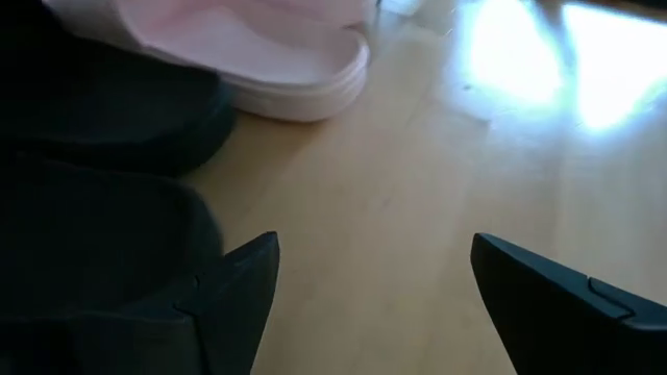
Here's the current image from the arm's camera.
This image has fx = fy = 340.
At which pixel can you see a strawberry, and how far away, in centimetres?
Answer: not in view
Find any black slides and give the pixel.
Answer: (94, 208)
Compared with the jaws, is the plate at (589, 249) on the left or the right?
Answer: plate not visible
